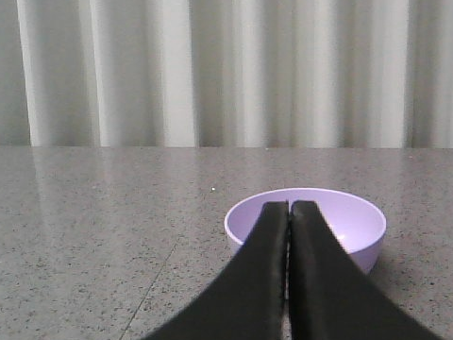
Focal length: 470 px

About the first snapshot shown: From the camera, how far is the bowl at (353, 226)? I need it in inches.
16.8 inches
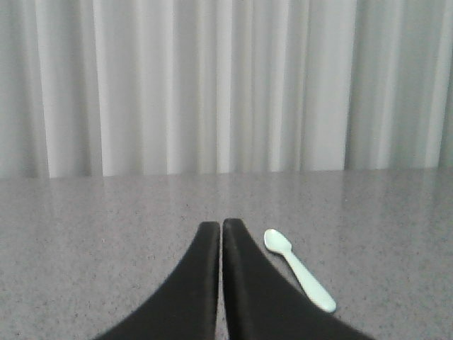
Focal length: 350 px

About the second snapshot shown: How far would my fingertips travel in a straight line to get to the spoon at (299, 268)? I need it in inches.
12.1 inches
